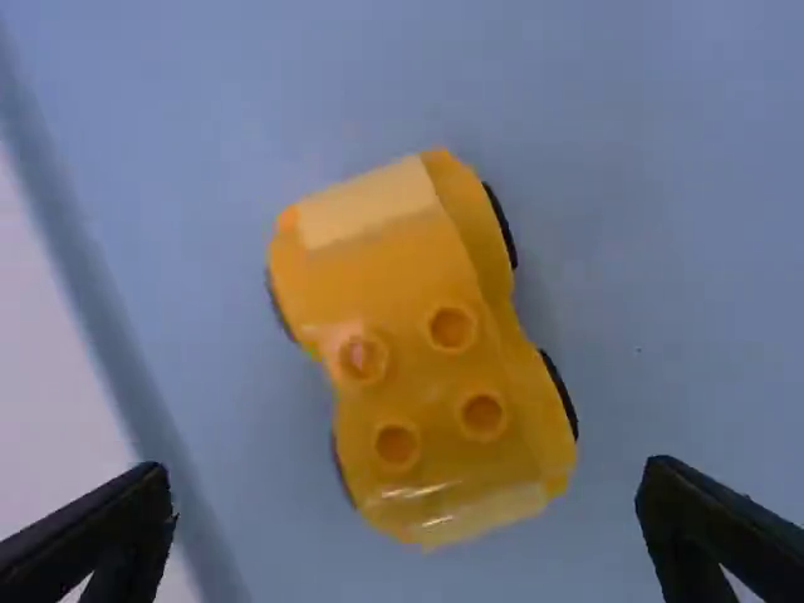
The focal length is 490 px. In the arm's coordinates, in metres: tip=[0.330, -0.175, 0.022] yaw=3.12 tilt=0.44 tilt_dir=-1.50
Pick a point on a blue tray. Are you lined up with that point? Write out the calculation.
Blue tray: pixel (679, 251)
Going straight down, the gripper lands at: (408, 475)
Gap right in the image ≈ 0.079 m
Gap up in the image ≈ 0.049 m
Image right, in the arm's axes = (cos(yaw), sin(yaw)) = (cos(3.12), sin(3.12)) = (-1.000, 0.022)
Image up, in the arm's axes = (-sin(yaw), cos(yaw)) = (-0.022, -1.000)
Move = gap right * image right + gap up * image up = 0.079 * (-1.000, 0.022) + 0.049 * (-0.022, -1.000) = (-0.080, -0.047) m
New position = tip + move = (0.330, -0.175) + (-0.080, -0.047) = (0.250, -0.222) m
Distance to move = sqrt((-0.080)^2 + (-0.047)^2) = 0.093 m
Lined up (within 0.02 m)? 0.093 >= 0.02, so no
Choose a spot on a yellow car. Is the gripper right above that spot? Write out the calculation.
Yellow car: pixel (415, 353)
Going straight down, the gripper lands at: (408, 475)
Gap right in the image ≈ 0.002 m
Gap up in the image ≈ 0.025 m
Image right, in the arm's axes = (cos(yaw), sin(yaw)) = (cos(3.12), sin(3.12)) = (-1.000, 0.022)
Image up, in the arm's axes = (-sin(yaw), cos(yaw)) = (-0.022, -1.000)
Move = gap right * image right + gap up * image up = 0.002 * (-1.000, 0.022) + 0.025 * (-0.022, -1.000) = (-0.003, -0.025) m
New position = tip + move = (0.330, -0.175) + (-0.003, -0.025) = (0.327, -0.200) m
Distance to move = sqrt((-0.003)^2 + (-0.025)^2) = 0.025 m
Lined up (within 0.02 m)? 0.025 >= 0.02, so no
